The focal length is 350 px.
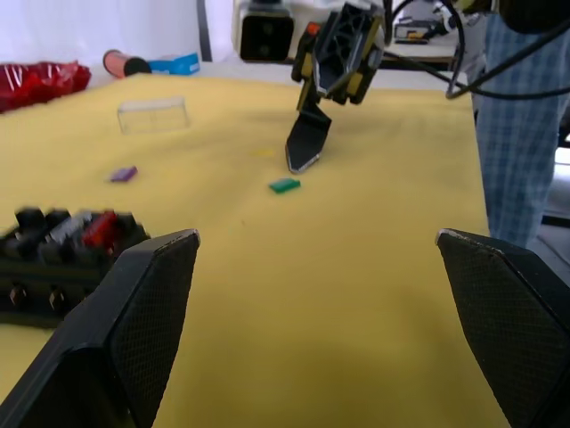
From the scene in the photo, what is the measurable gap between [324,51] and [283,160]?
8.2cm

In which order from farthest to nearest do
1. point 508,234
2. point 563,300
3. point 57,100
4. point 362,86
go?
point 508,234, point 57,100, point 362,86, point 563,300

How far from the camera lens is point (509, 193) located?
85.2 centimetres

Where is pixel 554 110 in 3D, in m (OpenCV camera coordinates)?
(0.589, -0.213, 0.757)

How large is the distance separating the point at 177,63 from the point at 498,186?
788 mm

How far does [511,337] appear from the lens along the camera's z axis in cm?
7.0

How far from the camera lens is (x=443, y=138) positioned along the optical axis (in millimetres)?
291

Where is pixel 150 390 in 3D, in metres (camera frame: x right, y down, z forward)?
(-0.026, 0.035, 0.067)

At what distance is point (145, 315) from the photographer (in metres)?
0.066

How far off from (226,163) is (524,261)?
22.8 cm

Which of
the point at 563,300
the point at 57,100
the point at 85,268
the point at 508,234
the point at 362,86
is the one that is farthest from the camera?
the point at 508,234

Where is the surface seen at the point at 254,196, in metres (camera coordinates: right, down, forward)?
(-0.020, -0.008, 0.227)

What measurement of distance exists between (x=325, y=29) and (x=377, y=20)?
0.119ft

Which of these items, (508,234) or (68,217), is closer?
(68,217)

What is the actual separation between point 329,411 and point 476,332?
50mm

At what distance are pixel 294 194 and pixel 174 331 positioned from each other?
0.153 metres

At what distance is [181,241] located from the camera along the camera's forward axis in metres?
0.090

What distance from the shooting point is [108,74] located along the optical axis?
2.248 feet

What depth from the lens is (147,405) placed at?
0.066m

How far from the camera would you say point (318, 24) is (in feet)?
0.856

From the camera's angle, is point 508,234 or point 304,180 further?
point 508,234

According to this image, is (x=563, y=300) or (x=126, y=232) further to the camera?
(x=126, y=232)

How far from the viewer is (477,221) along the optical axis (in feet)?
0.633
